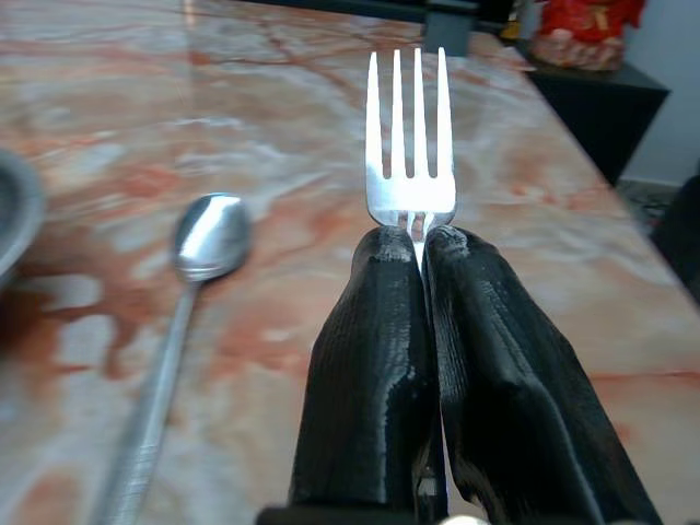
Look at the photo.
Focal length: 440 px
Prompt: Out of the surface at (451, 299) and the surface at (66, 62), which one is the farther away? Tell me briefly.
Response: The surface at (66, 62) lies farther out.

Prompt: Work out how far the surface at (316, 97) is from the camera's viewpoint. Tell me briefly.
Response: Looks like 44.0 cm.

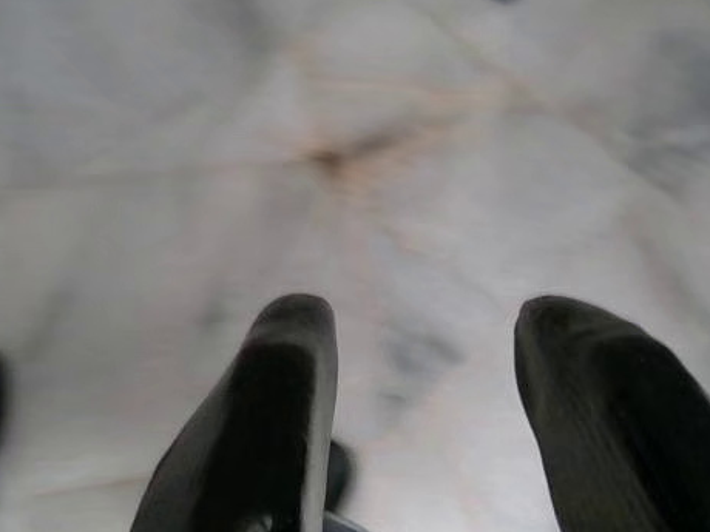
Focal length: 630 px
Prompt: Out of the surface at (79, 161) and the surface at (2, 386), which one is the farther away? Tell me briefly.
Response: The surface at (79, 161) lies farther out.

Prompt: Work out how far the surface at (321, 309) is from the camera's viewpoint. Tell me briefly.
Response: Looks like 9.1 cm.

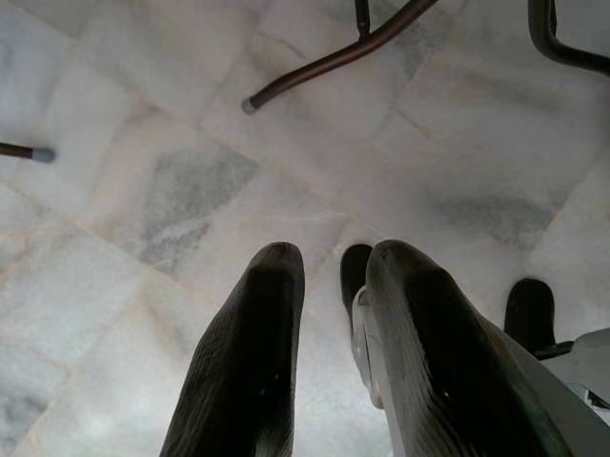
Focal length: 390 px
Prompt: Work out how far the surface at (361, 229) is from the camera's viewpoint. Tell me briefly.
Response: Looks like 66.1 cm.

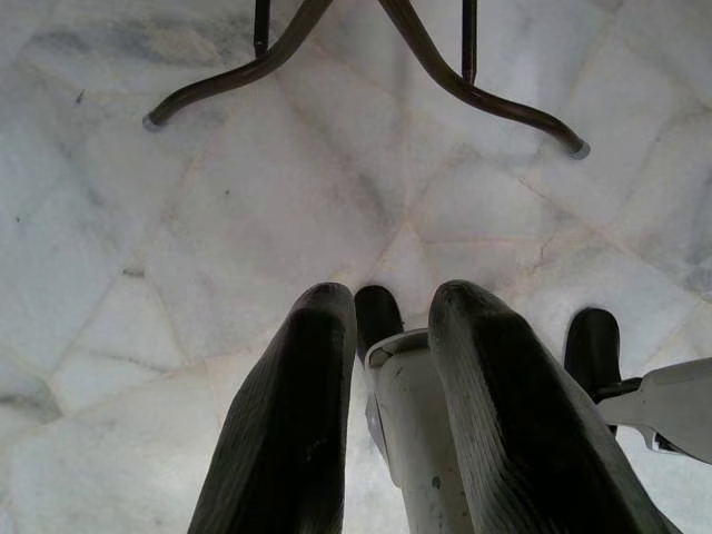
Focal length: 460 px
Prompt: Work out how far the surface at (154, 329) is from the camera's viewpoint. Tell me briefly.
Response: Looks like 66.1 cm.

